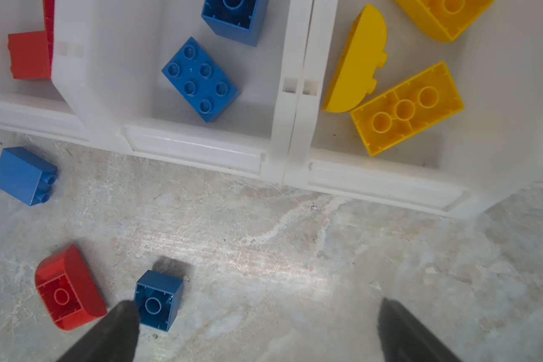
Measured along its longest side, the blue square lego at (202,82) is about 2 inches.
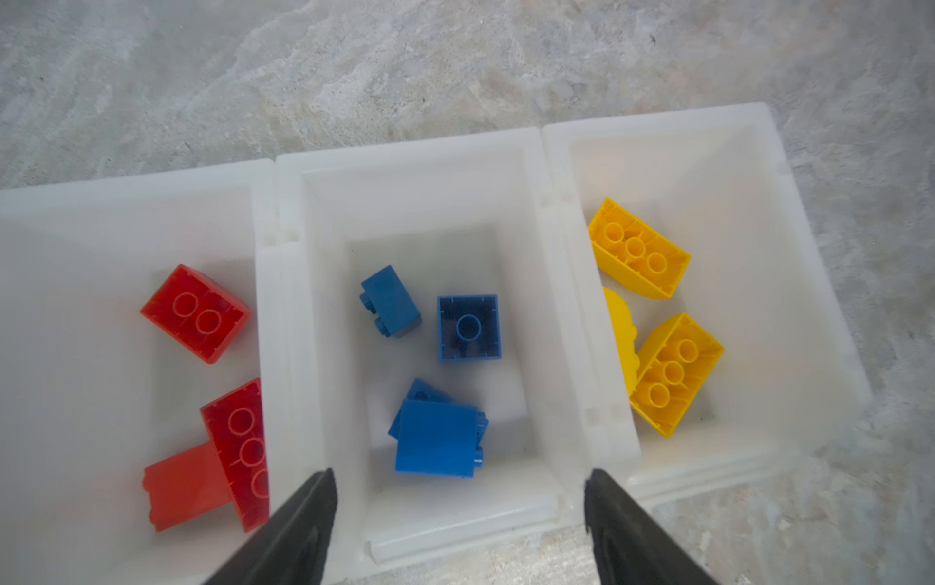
Measured along its longest side, the red lego at (193,309) is about 2 inches.
